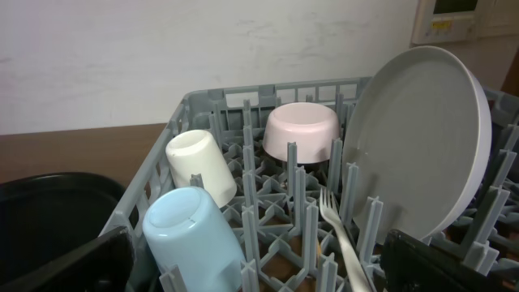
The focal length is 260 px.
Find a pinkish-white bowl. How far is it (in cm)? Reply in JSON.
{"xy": [303, 122], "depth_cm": 35.4}
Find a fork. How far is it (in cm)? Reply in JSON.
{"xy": [349, 251], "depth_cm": 24.5}
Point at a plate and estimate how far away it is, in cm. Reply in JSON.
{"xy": [418, 137], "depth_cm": 24.0}
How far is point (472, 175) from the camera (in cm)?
17.7
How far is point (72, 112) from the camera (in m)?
0.612
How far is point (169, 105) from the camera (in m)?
0.610
